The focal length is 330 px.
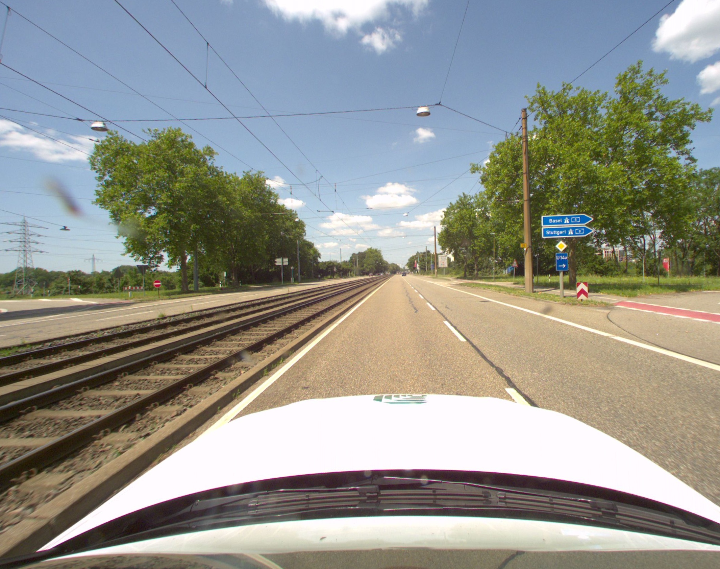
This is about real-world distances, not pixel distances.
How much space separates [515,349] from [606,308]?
9.07 metres

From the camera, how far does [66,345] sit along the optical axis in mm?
9021

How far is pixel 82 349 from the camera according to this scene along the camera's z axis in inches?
340

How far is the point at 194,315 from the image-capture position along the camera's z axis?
14.1m

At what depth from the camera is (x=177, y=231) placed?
33.3m

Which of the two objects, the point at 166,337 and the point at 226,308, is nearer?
the point at 166,337

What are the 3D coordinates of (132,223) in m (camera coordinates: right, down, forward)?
(-20.34, -5.56, 32.04)

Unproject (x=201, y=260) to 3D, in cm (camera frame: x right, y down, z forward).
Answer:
(-2072, -319, 4622)

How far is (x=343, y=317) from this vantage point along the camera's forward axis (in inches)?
444

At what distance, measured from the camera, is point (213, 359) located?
695 cm

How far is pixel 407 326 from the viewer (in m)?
9.15

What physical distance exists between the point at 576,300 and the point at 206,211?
33.0 meters

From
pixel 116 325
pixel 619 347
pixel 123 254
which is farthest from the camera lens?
pixel 123 254

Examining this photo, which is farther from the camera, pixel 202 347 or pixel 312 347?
pixel 202 347

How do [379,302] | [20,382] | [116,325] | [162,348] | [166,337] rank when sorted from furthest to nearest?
[379,302] > [116,325] > [166,337] > [162,348] > [20,382]

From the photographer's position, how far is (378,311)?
42.0ft

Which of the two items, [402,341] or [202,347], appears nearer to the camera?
[402,341]

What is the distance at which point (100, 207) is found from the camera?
36.6m

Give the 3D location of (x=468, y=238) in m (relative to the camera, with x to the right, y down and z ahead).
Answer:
(17.81, -7.38, 51.38)

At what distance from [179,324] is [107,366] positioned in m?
6.03

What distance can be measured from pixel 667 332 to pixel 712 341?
1.02m

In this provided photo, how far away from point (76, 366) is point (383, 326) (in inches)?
248

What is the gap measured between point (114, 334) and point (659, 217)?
30.6 m
